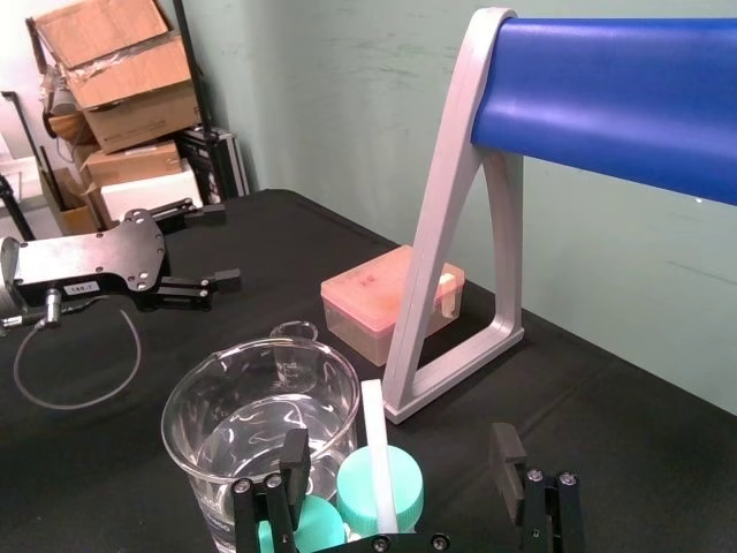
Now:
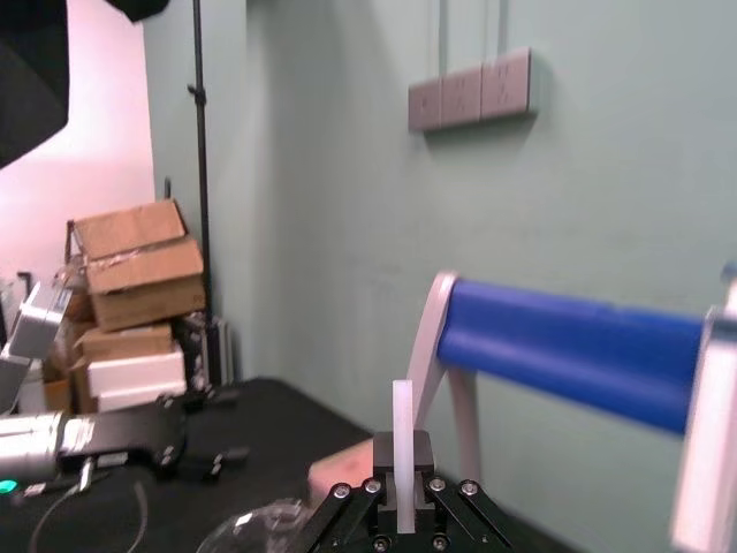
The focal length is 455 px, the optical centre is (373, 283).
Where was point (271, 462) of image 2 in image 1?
[281, 280]
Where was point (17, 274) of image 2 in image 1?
[3, 95]
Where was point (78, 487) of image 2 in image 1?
[46, 321]
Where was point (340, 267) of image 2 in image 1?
[349, 55]
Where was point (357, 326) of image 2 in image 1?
[374, 128]
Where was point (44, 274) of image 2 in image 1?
[29, 93]
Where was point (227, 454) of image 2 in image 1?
[214, 278]
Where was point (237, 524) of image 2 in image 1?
[224, 356]
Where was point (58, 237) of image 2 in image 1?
[24, 44]
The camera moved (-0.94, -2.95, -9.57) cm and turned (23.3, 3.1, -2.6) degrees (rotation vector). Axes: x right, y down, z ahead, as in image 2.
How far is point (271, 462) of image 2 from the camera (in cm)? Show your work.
Match in image 1: (281, 280)
Lens distortion: small
Without the rotation = (281, 280) rotated by (-23.3, -3.1, 2.6) degrees = (242, 471)
Disparity in x = 242 - 271 = -29 px
Pixels from centre = 242 - 373 = -131 px
Depth = (focal length · move right - pixels from centre · move ahead) / disparity = (455 · (-0.94) - (-131) · (-9.57)) / (-29) = (-427.7 - 1253.67) / (-29) = -1681.37 / (-29) = 58.0 cm
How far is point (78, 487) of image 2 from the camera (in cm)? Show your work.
Match in image 1: (46, 321)
Lens distortion: small
Without the rotation = (46, 321) rotated by (-23.3, -3.1, 2.6) degrees = (-44, 513)
Disparity in x = -44 - 78 = -122 px
Pixels from centre = -44 - 373 = -417 px
Depth = (focal length · move right - pixels from centre · move ahead) / disparity = (455 · (-0.94) - (-417) · (-9.57)) / (-122) = (-427.7 - 3990.69) / (-122) = -4418.39 / (-122) = 36.2 cm
